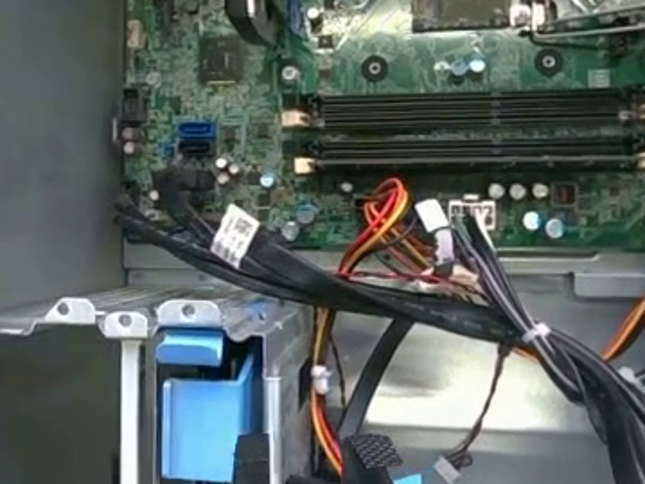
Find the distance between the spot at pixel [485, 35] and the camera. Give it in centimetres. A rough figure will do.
The depth is 32 centimetres.
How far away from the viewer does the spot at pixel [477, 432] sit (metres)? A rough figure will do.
Approximately 0.34 metres.
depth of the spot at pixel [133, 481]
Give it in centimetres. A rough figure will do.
Looks like 19 centimetres.
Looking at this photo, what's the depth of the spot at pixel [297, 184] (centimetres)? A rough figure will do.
It's about 33 centimetres away.
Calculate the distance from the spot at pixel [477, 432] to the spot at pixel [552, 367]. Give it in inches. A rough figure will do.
Somewhere around 4 inches.
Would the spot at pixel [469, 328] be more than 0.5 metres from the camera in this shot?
No.
